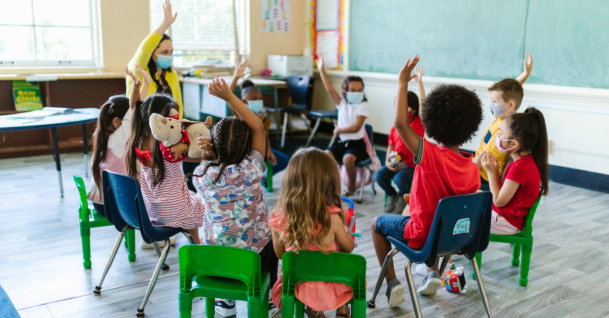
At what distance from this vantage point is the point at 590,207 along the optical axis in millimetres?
3930

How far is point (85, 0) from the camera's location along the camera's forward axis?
579cm

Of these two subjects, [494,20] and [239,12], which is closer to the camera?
[494,20]

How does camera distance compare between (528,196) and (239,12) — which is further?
(239,12)

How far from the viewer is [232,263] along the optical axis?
5.64 feet

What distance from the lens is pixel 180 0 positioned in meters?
6.34

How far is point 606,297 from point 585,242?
0.81m

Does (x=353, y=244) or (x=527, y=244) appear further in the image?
(x=527, y=244)

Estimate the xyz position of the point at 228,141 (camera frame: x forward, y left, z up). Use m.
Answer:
(1.91, 0.27, 0.06)

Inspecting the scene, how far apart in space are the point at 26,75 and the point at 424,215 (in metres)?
4.57

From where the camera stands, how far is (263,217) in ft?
6.77

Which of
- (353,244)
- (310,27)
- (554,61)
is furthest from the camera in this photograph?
(310,27)

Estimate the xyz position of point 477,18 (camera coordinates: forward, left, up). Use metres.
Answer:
(5.06, -1.64, 1.33)

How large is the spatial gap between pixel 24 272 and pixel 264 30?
4.79m

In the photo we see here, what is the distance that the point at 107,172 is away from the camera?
220cm

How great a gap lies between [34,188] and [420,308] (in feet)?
10.6

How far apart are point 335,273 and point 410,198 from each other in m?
0.60

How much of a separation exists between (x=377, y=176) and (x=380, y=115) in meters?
2.68

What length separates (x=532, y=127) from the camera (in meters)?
2.43

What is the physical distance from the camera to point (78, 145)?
5664mm

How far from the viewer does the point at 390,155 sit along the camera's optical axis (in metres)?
3.56

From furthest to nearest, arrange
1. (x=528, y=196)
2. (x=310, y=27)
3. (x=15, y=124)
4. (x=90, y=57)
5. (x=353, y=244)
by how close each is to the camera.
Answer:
(x=310, y=27) > (x=90, y=57) > (x=15, y=124) > (x=528, y=196) > (x=353, y=244)

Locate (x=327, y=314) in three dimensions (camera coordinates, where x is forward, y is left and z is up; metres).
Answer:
(2.25, -0.09, -0.65)
